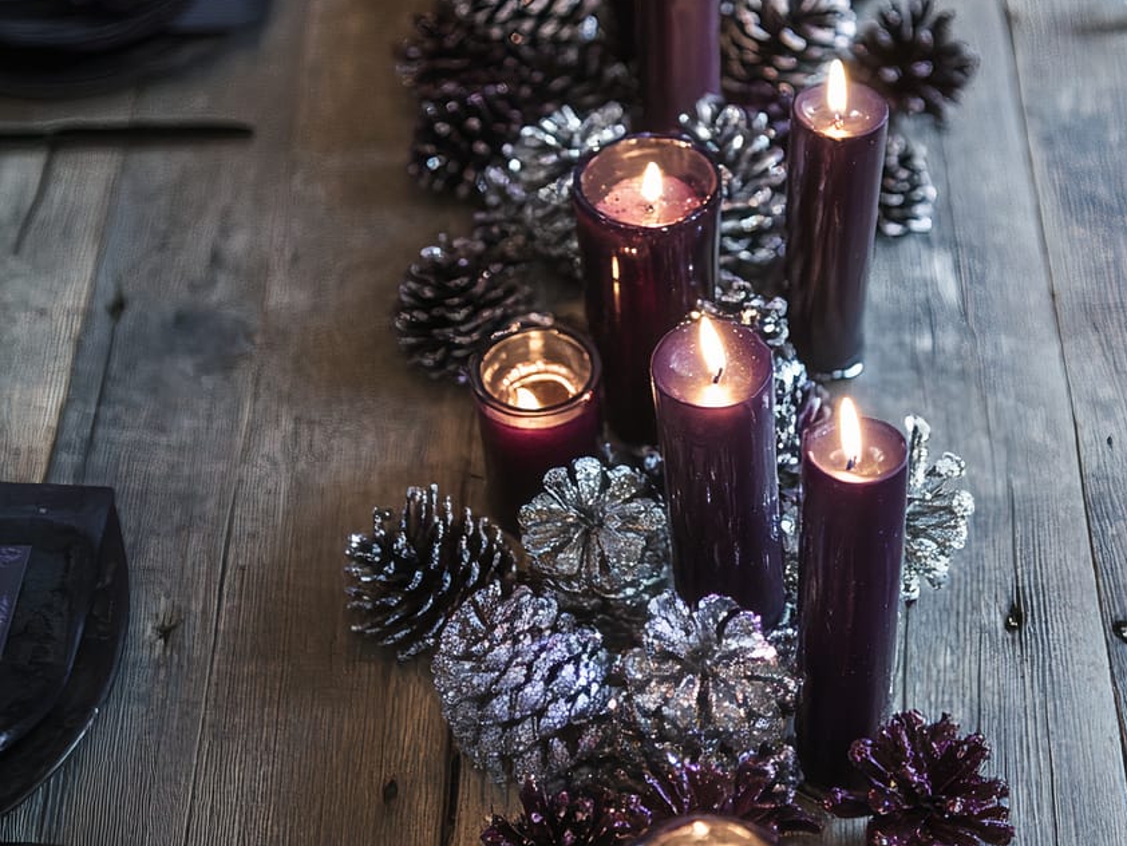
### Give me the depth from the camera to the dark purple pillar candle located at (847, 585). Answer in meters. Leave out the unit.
0.830

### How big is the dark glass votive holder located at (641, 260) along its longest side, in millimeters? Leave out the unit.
115

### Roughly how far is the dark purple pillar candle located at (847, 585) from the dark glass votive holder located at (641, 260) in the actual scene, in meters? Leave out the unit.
0.163

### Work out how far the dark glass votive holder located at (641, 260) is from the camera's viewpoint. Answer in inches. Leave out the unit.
36.7

